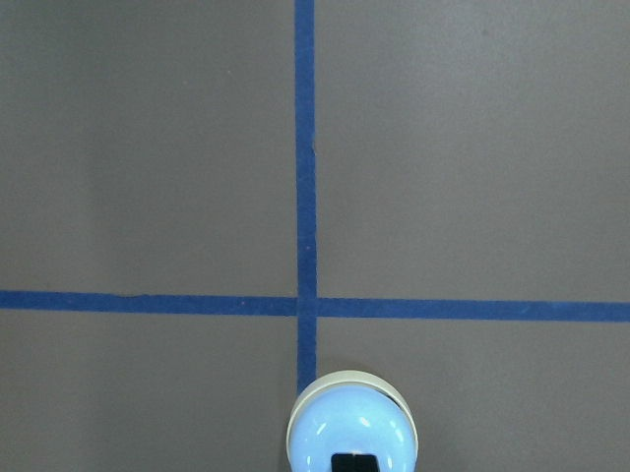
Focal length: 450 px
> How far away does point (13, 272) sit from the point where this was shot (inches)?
9.5 in
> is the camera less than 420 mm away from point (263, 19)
yes
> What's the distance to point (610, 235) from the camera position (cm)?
22.5 cm
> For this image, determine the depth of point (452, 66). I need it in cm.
22.7 cm
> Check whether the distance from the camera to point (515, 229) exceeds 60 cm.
no
